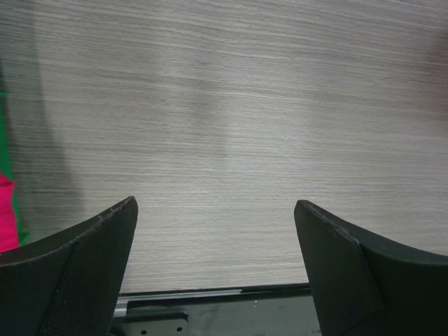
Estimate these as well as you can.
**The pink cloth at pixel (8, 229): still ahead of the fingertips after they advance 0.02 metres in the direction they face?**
No.

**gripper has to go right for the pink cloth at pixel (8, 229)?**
No.

